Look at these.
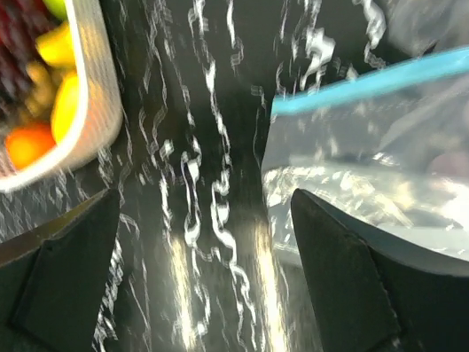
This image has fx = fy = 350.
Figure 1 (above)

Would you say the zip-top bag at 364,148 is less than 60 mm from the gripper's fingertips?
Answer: No.
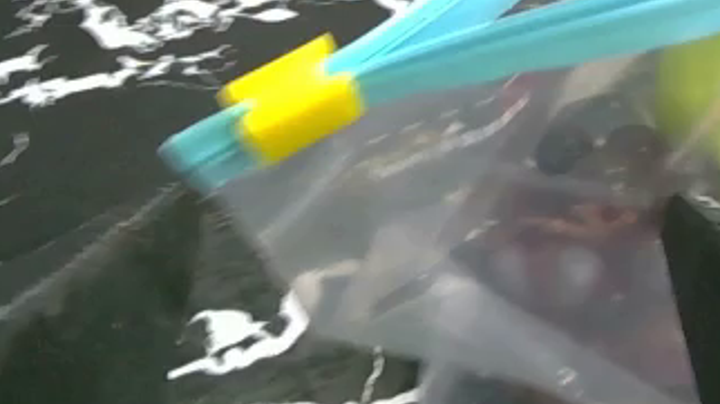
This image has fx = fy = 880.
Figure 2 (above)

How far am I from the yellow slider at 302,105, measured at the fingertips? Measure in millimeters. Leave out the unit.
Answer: 47
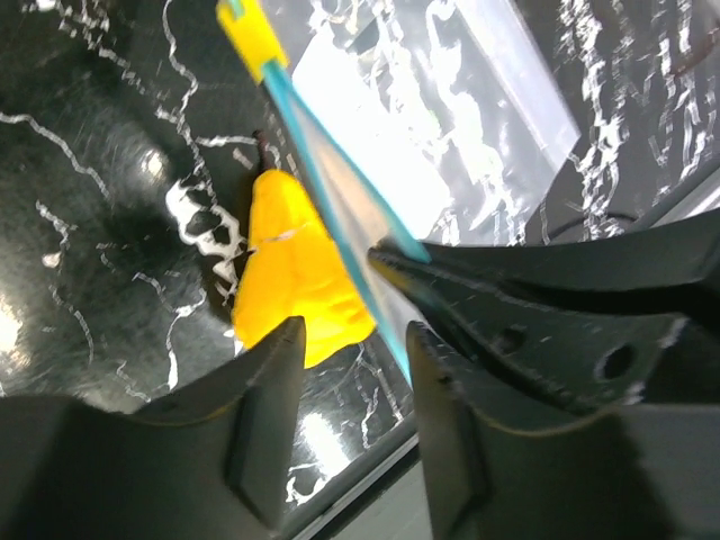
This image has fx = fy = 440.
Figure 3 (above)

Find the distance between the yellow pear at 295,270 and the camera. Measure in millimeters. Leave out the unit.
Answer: 180
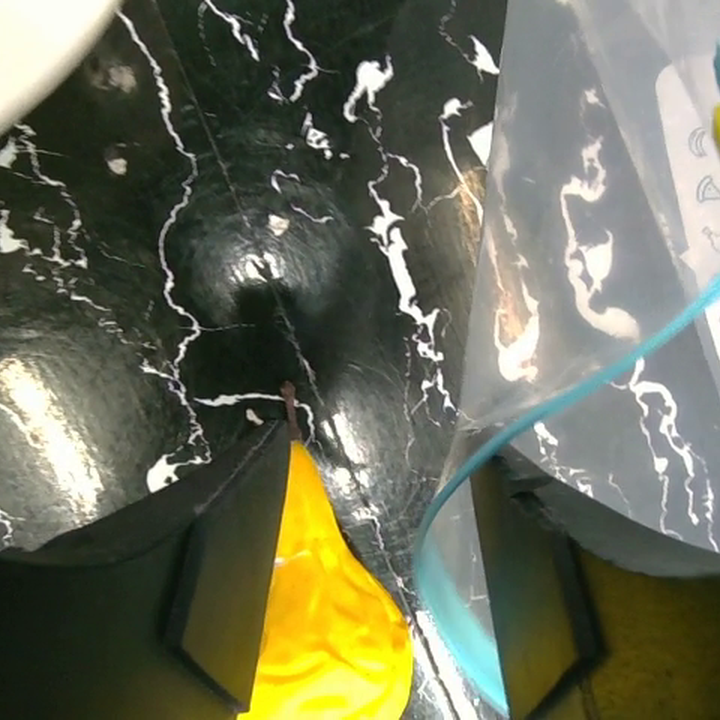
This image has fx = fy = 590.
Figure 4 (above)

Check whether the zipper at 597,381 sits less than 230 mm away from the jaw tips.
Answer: Yes.
